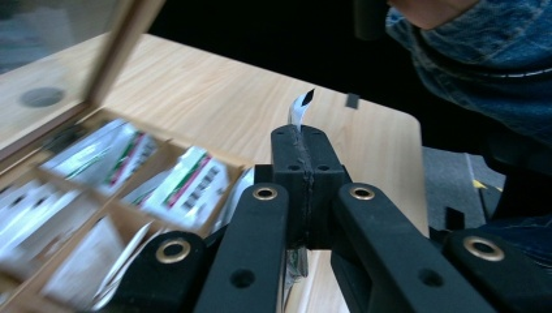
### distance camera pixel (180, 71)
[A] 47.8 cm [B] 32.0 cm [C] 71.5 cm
A

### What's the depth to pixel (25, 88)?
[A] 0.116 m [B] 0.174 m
B

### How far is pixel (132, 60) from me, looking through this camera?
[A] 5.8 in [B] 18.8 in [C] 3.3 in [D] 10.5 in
B

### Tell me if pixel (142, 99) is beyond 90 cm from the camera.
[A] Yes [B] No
B

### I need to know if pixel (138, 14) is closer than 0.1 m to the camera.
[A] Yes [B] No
B

